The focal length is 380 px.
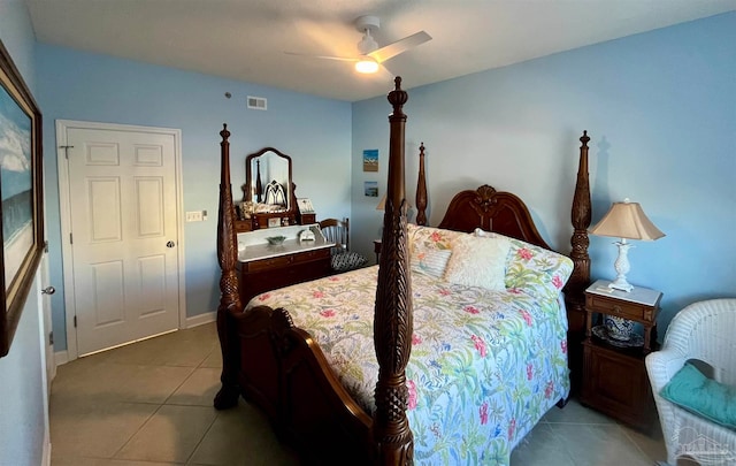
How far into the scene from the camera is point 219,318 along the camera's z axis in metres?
2.54

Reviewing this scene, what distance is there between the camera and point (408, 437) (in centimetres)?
137

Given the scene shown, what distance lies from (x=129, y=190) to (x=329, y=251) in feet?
6.79

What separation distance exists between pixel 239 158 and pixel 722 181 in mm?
3998

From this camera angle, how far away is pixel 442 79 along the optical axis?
3.79 m

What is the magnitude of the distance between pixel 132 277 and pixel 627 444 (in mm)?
4061

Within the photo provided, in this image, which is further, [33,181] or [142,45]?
[142,45]

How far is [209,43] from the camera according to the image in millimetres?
2842

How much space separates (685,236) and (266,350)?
9.13ft

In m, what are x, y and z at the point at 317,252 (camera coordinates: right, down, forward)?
(-0.57, 0.22, 4.26)

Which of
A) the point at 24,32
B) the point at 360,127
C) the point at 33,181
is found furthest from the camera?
the point at 360,127

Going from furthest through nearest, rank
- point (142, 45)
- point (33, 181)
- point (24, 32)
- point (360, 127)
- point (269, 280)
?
1. point (360, 127)
2. point (269, 280)
3. point (142, 45)
4. point (24, 32)
5. point (33, 181)

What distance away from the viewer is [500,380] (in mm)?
2006

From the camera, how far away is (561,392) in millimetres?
2590

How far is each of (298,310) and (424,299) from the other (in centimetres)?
83

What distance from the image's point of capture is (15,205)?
1195mm

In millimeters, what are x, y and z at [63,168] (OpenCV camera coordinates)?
(-2482, -525, 3076)

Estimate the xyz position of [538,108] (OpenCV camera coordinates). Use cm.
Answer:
(143, -104, 316)

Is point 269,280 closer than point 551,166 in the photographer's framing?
No

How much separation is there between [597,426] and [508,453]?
86 cm

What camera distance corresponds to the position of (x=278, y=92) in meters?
4.28

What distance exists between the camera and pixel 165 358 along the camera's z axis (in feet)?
10.7

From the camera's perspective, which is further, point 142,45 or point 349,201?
point 349,201
